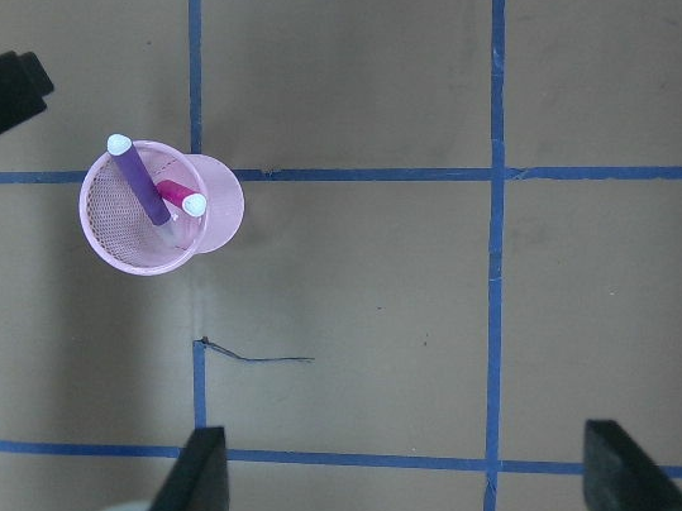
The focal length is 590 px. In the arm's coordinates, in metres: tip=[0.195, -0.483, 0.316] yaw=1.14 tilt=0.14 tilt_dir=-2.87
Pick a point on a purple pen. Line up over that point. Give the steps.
Purple pen: pixel (123, 152)
Where the gripper would land: (410, 293)
Error right in the picture ≈ -0.157 m
Error up in the picture ≈ 0.100 m
Picture right, in the arm's axes = (cos(yaw), sin(yaw)) = (cos(1.14), sin(1.14)) = (0.418, 0.909)
Picture up, in the arm's axes = (-sin(yaw), cos(yaw)) = (-0.909, 0.418)
Move = error right · picture right + error up · picture up = -0.157 · (0.418, 0.909) + 0.100 · (-0.909, 0.418) = (-0.157, -0.101) m
Goal = tip + move = (0.195, -0.483) + (-0.157, -0.101) = (0.038, -0.584) m
Length of the move = √((-0.157)² + (-0.101)²) = 0.187 m
Lined up before moving (within 0.02 m)? 0.187 ≥ 0.02, so no
